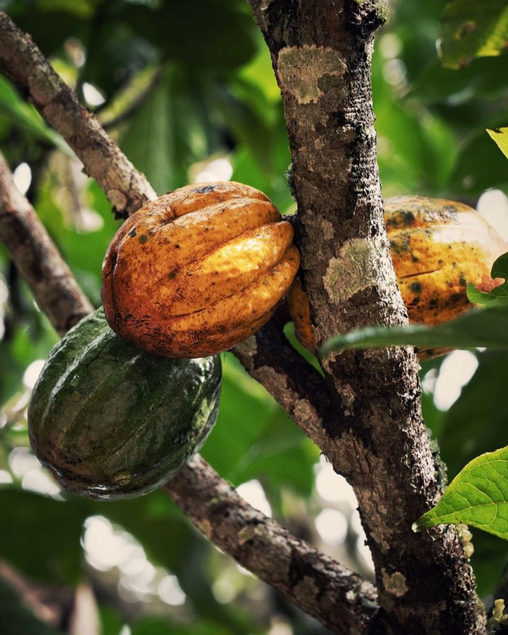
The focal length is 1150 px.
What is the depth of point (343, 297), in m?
0.667
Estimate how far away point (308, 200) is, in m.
0.670
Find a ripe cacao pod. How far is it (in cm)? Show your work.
Position in the image: (199, 270)
Endpoints: (107, 319), (286, 222)
Size in the image = sqrt((286 - 107)^2 + (319 - 222)^2) = 204 px
Physical size: about 11.9 cm
Depth = focal length * physical size / size in the image = 1150 * 11.9 / 204 = 67.1 cm
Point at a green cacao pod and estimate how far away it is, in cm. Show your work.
Position in the image: (119, 411)
Endpoints: (28, 417), (216, 407)
Size in the image = sqrt((216 - 28)^2 + (417 - 407)^2) = 188 px
Physical size: about 12.1 cm
Depth = focal length * physical size / size in the image = 1150 * 12.1 / 188 = 74.0 cm
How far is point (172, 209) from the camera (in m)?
0.686
